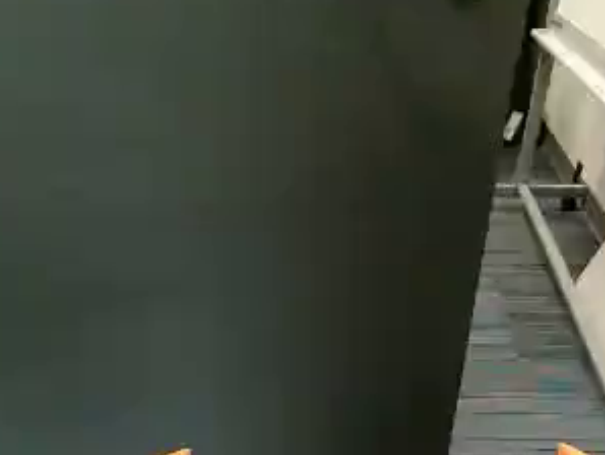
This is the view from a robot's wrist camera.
Looking through the camera, the spot at pixel x=476, y=451 is about 106.7 centimeters away.
Of the spot at pixel x=506, y=189 and the spot at pixel x=159, y=82, the one with the larger depth is the spot at pixel x=506, y=189.
Along the camera's viewing axis, the spot at pixel x=199, y=437 is 57.3 centimeters out.
The camera's distance to the spot at pixel x=222, y=9 comes out to 41.8 centimeters.
From where the picture was taken, the spot at pixel x=539, y=344 is about 137.2 centimeters away.
The spot at pixel x=443, y=299 lies at roughly 66.8 centimeters from the camera.
The direct distance between the spot at pixel x=506, y=189 and the spot at pixel x=443, y=299 works out to 166.0 centimeters.
